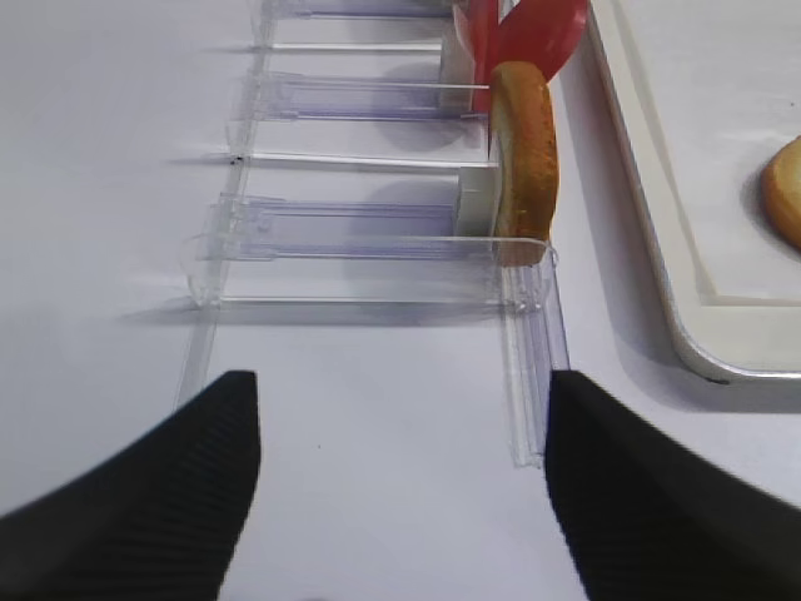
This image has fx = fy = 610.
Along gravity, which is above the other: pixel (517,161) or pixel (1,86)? Pixel (517,161).
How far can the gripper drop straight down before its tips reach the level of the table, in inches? 6.3 inches.
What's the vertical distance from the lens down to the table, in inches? 10.9 inches.
